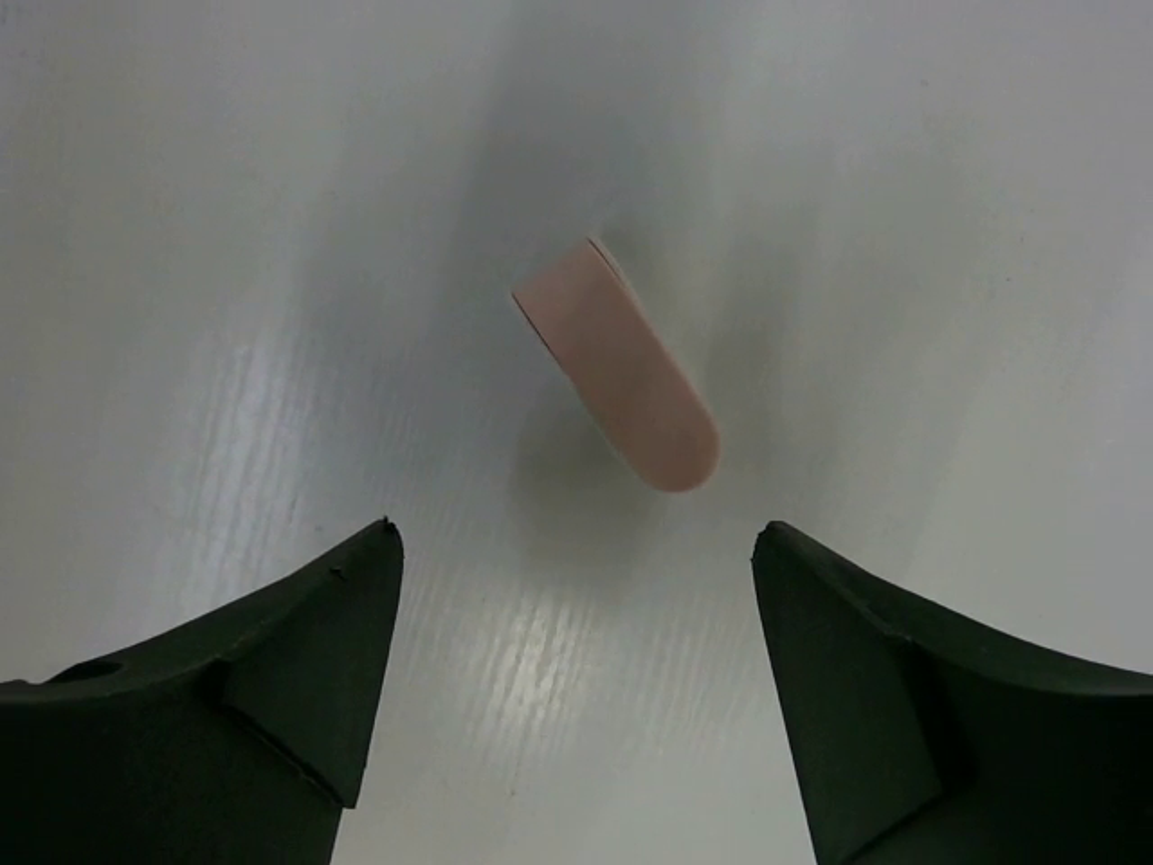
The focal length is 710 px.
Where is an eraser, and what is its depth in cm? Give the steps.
Pixel: (618, 366)
Opposite edges: (551, 261), (702, 484)
Size in the image = √((702 − 551)² + (484 − 261)²) = 269 px
True size ≈ 6.2 cm
Distance from the camera = focal length × true size / size in the image = 710 × 6.2 / 269 = 16.4 cm
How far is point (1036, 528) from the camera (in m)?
0.204
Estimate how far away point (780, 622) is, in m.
0.130
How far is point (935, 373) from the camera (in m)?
0.197
